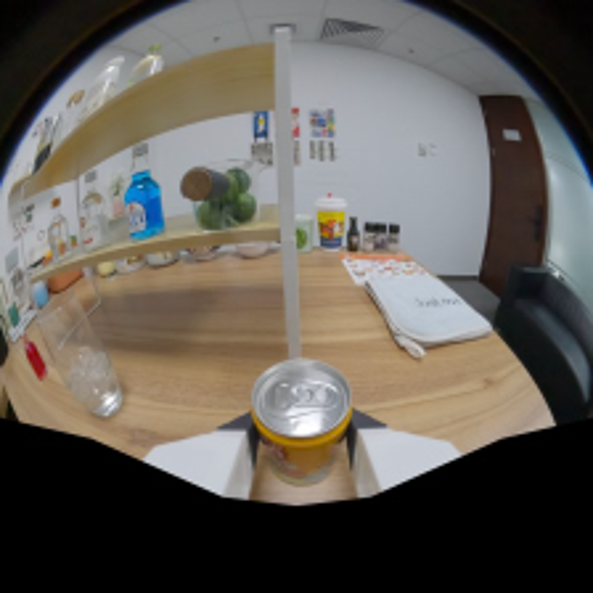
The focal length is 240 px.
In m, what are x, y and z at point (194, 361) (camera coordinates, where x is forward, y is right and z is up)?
(0.264, -0.128, -0.080)

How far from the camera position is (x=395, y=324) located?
11.46 inches

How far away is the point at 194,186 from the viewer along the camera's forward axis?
0.345 feet

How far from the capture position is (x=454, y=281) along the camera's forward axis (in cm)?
219.6

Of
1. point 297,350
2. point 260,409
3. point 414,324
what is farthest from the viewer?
point 414,324

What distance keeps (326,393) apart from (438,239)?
2477 mm

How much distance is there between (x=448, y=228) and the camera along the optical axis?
196.1 centimetres

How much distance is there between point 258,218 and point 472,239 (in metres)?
2.806

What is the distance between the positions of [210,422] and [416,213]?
7.535ft

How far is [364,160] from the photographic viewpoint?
166.9cm

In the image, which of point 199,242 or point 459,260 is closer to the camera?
point 199,242

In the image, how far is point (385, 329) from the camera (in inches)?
12.34

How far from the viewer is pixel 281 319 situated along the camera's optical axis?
0.345 metres

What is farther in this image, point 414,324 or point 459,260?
point 459,260

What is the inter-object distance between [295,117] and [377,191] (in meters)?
0.969

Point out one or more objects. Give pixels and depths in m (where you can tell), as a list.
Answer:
- slim white post (284, 199): 0.151 m
- blue glass bottle (144, 202)
- light wooden table (239, 332): 0.318 m
- folded white cloth bag (427, 311): 0.316 m
- yellow label (332, 223): 0.584 m
- black chair (549, 332)

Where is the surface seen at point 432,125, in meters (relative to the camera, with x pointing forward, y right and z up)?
(1.440, 1.333, 1.691)

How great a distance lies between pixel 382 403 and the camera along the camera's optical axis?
20.3 centimetres
